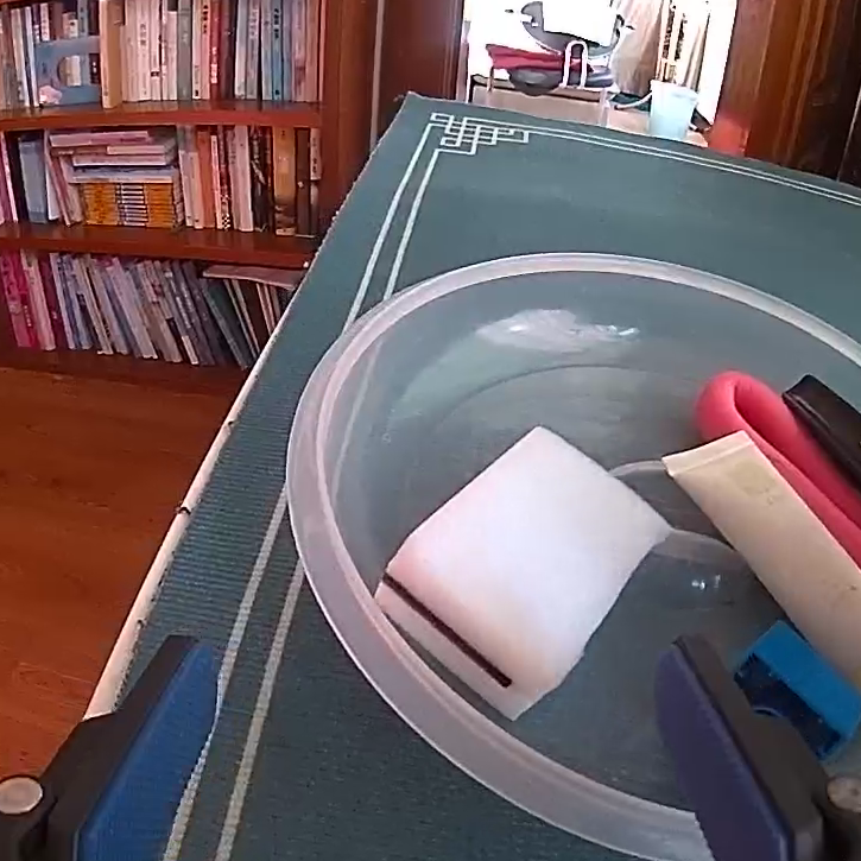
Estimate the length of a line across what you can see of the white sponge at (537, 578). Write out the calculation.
Actual size ~ 4.4 cm
Opposite edges: (447, 501), (596, 628)
Apparent size = sqrt((596 - 447)**2 + (628 - 501)**2) = 196 px
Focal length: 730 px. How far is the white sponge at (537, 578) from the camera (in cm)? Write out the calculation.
Depth = focal length * actual size / apparent size = 730 * 4.4 / 196 = 16.4 cm
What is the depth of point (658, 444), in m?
0.239
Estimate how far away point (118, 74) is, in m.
1.069
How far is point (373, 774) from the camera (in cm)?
15.6
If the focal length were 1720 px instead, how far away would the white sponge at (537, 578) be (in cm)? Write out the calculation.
Depth = focal length * actual size / apparent size = 1720 * 4.4 / 196 = 38.6 cm
